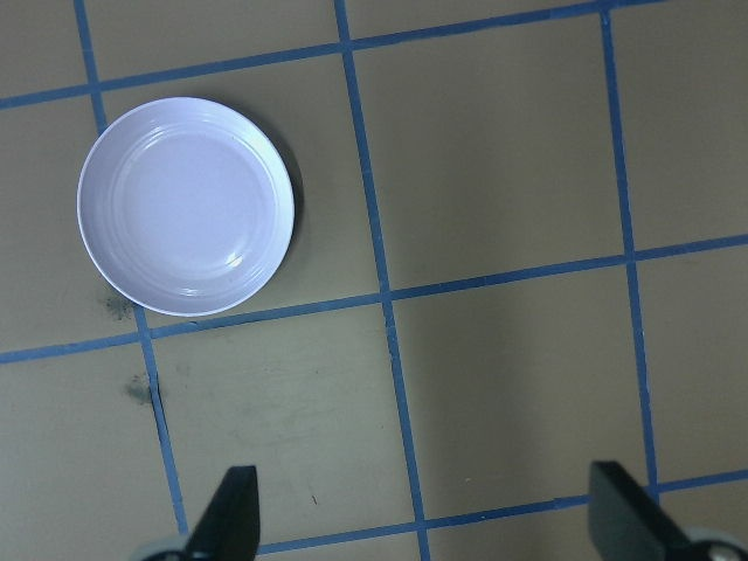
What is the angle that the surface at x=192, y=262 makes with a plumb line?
87 deg
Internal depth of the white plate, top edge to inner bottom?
21 mm
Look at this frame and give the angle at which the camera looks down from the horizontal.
84 deg
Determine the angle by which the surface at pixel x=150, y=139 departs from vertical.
66 deg
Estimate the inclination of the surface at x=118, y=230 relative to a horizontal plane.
22 deg
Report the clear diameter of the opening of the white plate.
187 mm
